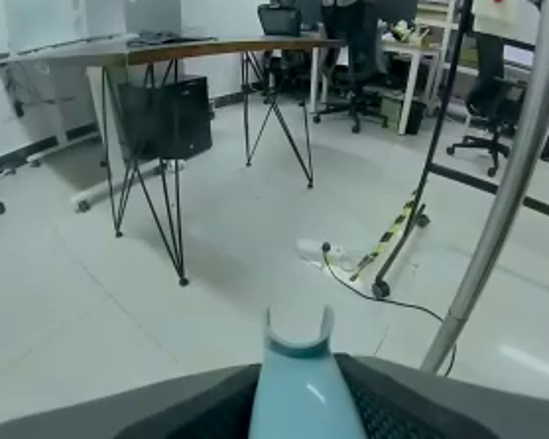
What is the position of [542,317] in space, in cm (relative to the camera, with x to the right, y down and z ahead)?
(96.8, 36.6, 81.4)

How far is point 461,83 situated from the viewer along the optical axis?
9.369 ft

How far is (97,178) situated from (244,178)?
883 mm

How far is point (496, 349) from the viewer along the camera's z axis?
0.74 metres

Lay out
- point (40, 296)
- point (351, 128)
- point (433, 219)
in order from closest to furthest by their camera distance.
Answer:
point (40, 296)
point (433, 219)
point (351, 128)

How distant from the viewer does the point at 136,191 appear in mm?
1486

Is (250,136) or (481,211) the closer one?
(481,211)

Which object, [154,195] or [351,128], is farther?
[351,128]

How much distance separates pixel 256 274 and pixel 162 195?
0.74 m

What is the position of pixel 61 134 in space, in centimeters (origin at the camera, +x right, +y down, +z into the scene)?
(-152.1, -59.6, 184.9)

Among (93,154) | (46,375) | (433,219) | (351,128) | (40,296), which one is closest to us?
(46,375)

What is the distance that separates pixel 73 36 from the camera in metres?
0.94

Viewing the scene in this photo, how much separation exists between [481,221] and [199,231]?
137.0 centimetres

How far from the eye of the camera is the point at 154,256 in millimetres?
1094

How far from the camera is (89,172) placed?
5.492ft

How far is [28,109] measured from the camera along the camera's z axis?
167.1cm

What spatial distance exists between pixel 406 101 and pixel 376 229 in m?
1.49

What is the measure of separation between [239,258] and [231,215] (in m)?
0.29

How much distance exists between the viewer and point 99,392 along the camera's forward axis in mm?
660

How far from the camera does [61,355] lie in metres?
0.73

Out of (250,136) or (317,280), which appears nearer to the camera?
(317,280)

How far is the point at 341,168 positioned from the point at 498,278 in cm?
106.4

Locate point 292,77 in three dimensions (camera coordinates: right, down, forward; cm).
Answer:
(19.5, -167.8, 330.0)
